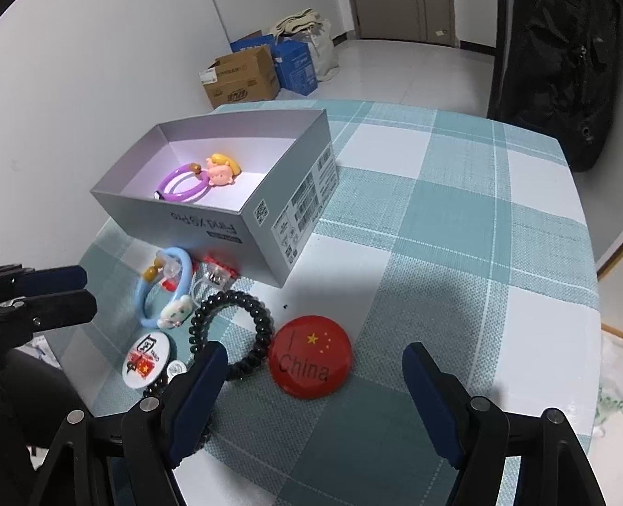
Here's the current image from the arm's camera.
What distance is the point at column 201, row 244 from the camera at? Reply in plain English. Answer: Around 160 mm.
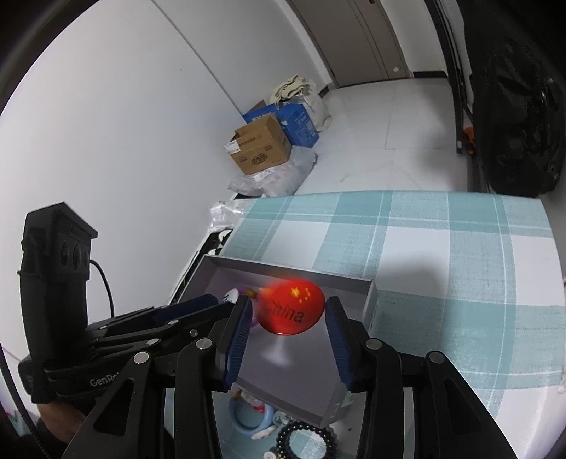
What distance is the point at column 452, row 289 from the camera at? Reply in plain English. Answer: Around 146 mm.
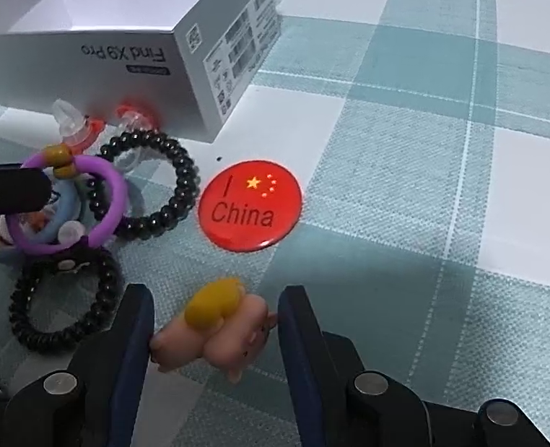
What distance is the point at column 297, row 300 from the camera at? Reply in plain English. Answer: Around 109 mm.
